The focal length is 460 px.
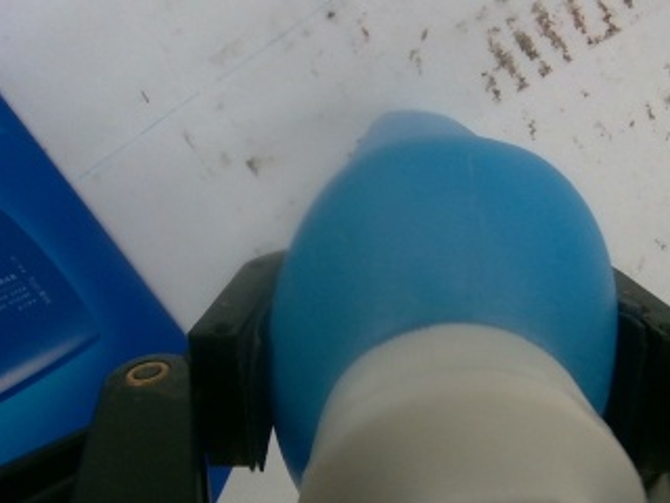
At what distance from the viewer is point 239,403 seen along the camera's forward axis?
75 millimetres

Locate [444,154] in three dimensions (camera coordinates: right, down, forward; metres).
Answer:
(0.019, -0.016, 0.076)

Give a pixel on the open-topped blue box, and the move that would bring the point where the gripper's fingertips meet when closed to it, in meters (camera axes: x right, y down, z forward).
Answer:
(5, 273), offset (-0.142, 0.001, 0.068)

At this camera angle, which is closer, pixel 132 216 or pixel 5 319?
pixel 5 319

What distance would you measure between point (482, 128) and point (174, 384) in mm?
182

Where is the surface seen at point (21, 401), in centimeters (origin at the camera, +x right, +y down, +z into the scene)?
(-10.4, 5.0, 16.1)

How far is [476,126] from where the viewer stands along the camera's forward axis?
0.675 feet

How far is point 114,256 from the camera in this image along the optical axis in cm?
23.7

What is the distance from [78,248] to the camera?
0.219m

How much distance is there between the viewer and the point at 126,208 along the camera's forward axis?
0.237 metres

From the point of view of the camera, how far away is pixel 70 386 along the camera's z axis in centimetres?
17.9

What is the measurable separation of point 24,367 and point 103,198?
9.7cm

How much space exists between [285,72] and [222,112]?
0.115 ft

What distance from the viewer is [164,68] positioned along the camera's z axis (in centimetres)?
21.5

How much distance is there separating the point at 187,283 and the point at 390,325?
0.197 m

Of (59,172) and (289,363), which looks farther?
(59,172)

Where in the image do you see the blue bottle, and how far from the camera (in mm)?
[447,273], 68 mm

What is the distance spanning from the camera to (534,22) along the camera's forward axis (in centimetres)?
19.0

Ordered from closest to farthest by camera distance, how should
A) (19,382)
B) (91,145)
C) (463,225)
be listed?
(463,225)
(19,382)
(91,145)
